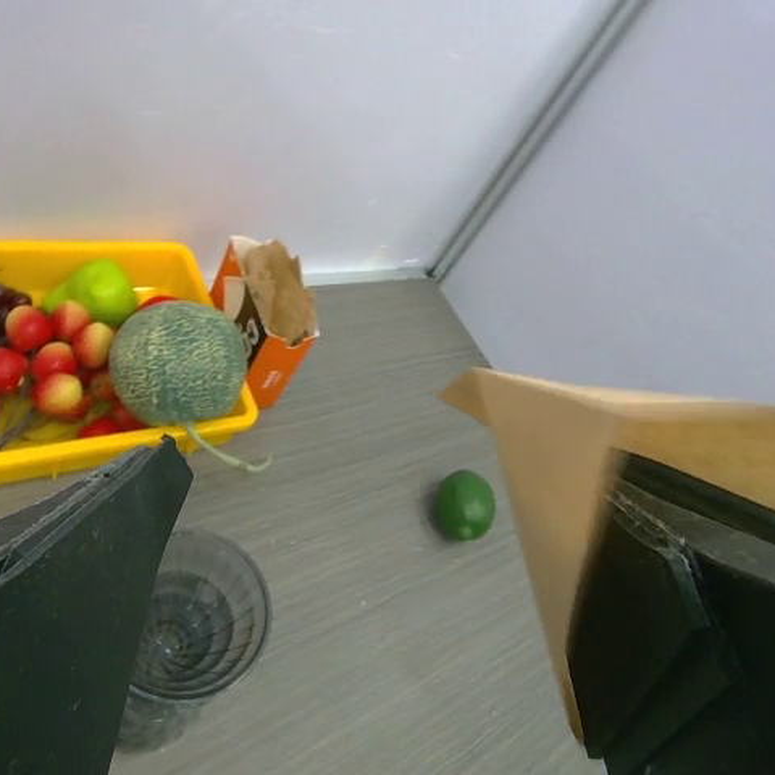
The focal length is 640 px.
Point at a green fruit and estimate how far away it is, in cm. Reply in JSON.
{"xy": [462, 507], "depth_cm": 68.6}
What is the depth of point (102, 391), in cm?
58.9
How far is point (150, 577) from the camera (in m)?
0.137
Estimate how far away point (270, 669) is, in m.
0.549
